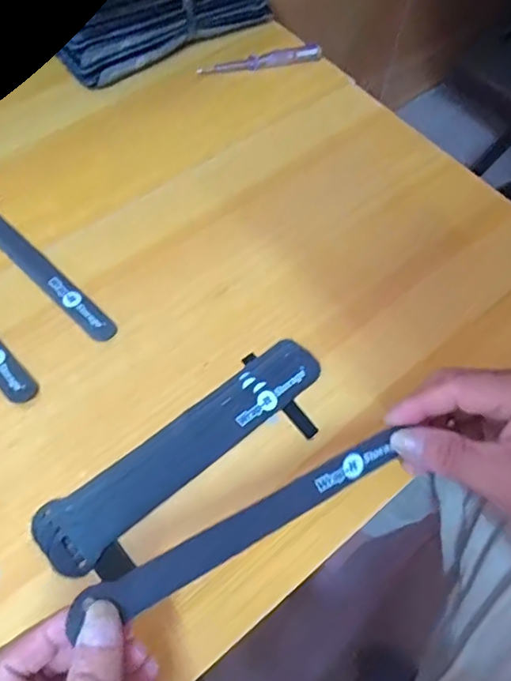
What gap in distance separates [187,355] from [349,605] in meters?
0.565

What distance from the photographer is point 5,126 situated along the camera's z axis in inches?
19.75

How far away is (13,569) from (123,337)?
0.517 ft

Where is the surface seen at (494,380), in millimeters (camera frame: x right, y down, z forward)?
(122, 20, 279)

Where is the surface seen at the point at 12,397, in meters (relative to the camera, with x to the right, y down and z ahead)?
(-0.160, 0.038, 0.359)

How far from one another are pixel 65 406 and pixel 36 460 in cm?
3.8

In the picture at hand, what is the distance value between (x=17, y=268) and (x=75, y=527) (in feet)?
0.651

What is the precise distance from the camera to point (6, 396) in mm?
360

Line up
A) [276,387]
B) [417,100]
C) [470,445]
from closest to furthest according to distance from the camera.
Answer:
[470,445]
[276,387]
[417,100]

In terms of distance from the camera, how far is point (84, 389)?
14.38 inches

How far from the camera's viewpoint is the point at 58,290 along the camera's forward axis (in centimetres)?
39.7

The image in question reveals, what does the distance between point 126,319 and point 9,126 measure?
0.253 m

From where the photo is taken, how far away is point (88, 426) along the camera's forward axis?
354mm

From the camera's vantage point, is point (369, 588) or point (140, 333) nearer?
point (140, 333)

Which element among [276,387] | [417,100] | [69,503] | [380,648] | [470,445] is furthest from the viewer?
[417,100]

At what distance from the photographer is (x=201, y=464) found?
1.132 ft

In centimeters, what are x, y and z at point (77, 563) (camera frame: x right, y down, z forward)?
(-10.2, 12.7, 31.1)

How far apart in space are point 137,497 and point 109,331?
11.8cm

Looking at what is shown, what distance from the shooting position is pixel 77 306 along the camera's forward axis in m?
0.392

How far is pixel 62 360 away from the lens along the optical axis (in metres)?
0.373

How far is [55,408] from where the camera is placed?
14.11 inches

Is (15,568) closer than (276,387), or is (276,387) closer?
(15,568)

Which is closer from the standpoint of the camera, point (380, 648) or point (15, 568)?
point (15, 568)
